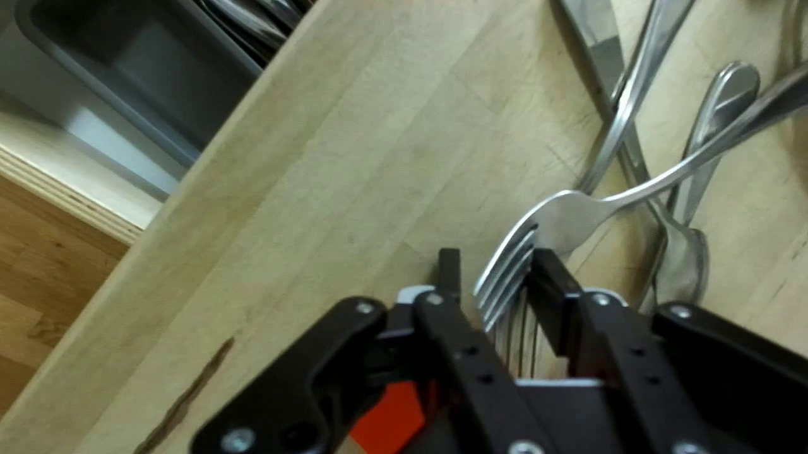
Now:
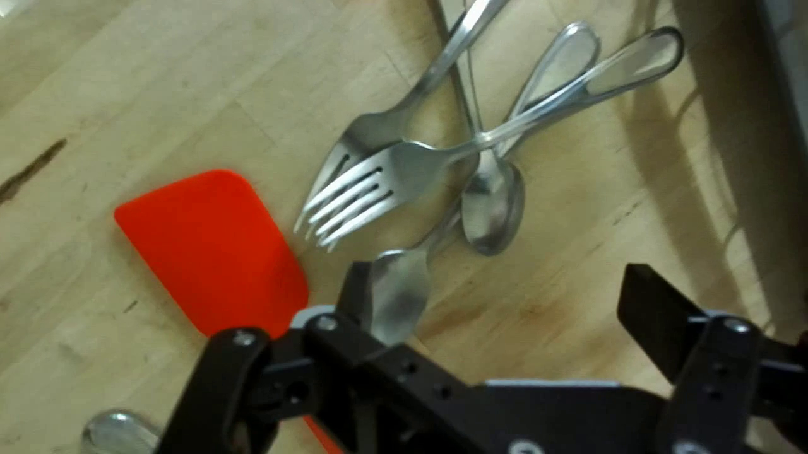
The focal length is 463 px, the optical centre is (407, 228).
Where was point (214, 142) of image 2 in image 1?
[388, 292]
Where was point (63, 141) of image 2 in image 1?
[231, 340]
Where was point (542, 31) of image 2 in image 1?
[697, 80]
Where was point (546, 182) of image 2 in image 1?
[722, 234]
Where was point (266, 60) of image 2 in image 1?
[430, 190]
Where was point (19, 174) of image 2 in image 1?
[187, 390]
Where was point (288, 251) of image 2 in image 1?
hidden
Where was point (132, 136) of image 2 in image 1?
[302, 312]
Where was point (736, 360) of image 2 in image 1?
on the gripper
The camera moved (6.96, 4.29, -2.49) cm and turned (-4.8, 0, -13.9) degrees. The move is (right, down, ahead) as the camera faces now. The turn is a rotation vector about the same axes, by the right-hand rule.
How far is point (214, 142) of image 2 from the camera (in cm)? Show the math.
In image 1: (388, 292)
Lens distortion: small
Corrected for the turn = (388, 292) rotated by (4.8, 0, 13.9) degrees = (378, 247)
Disparity in x = 378 - 214 = 164 px
Pixels from centre = 378 - 407 = -29 px
Depth = (focal length * move right - pixels from centre * move ahead) / disparity = (463 * 6.96 - (-29) * (-2.49)) / 164 = (3222.48 - 72.21) / 164 = 3150.27 / 164 = 19.2 cm
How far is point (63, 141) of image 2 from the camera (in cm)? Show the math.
In image 1: (231, 340)
Lens distortion: small
Corrected for the turn = (231, 340) rotated by (4.8, 0, 13.9) degrees = (216, 255)
Disparity in x = 216 - 63 = 153 px
Pixels from centre = 216 - 407 = -191 px
Depth = (focal length * move right - pixels from centre * move ahead) / disparity = (463 * 6.96 - (-191) * (-2.49)) / 153 = (3222.48 - 475.59) / 153 = 2746.89 / 153 = 18.0 cm
